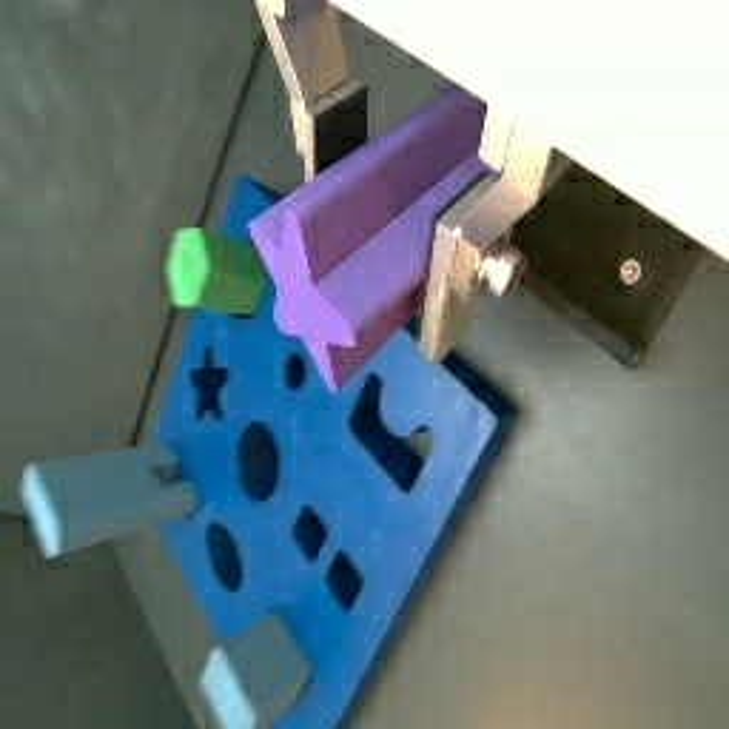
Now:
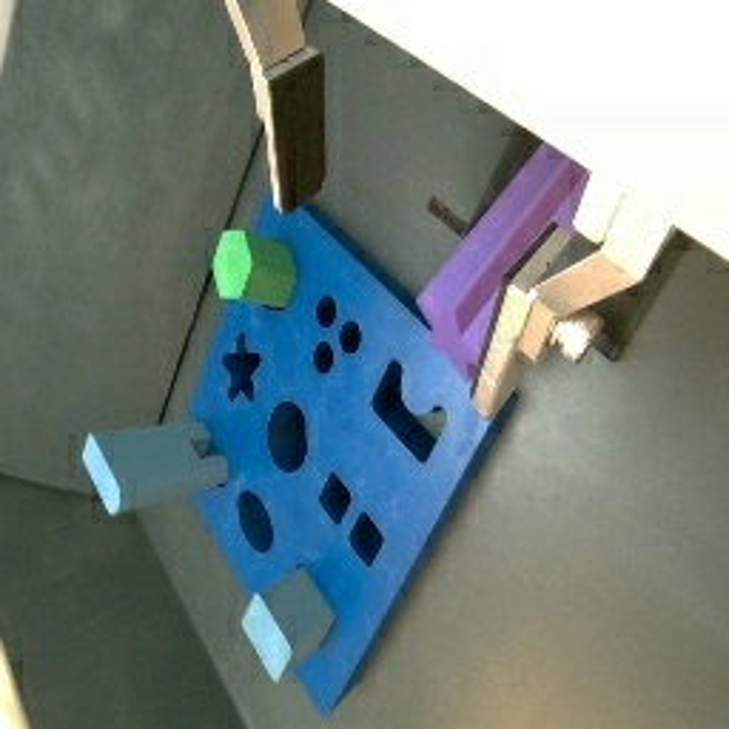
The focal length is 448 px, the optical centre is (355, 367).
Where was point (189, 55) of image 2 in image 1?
[150, 41]
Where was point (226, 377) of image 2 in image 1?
[192, 394]
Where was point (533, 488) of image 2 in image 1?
[538, 519]
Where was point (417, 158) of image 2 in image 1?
hidden
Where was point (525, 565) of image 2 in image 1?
[529, 609]
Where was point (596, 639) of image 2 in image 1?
[616, 701]
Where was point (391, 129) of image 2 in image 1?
[371, 113]
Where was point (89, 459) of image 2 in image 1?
[30, 492]
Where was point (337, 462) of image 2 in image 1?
[311, 492]
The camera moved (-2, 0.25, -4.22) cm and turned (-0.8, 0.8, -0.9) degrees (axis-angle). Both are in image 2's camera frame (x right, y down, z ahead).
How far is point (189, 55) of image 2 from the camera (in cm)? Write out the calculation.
In image 1: (150, 41)
Lens distortion: small, but non-square pixels can throw off triangulation
Depth by eye ≈ 39.9 cm
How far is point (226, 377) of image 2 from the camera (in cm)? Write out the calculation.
In image 1: (192, 394)
Lens distortion: small
Without the rotation = (192, 394) rotated by (0.8, -0.8, 0.9) degrees = (185, 385)
Disparity in x = 185 - 226 = -41 px
Pixels from centre = 185 - 355 = -170 px
Depth = (focal length · move right - pixels from centre · move ahead) / disparity = (448 · (-2) - (-170) · (-4.22)) / (-41) = (-896 - 717.4) / (-41) = -1613.4 / (-41) = 39.4 cm
